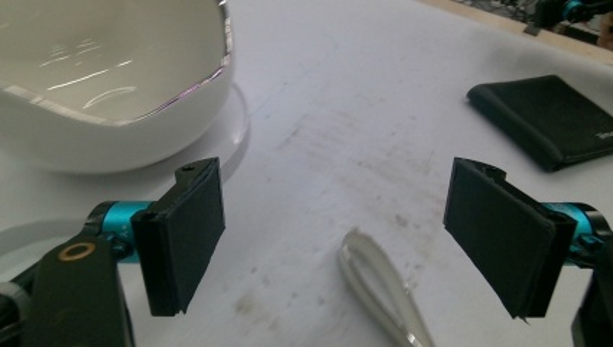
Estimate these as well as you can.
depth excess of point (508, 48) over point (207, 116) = 22.4 cm
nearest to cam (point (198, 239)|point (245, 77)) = point (198, 239)
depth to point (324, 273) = 16.9 cm
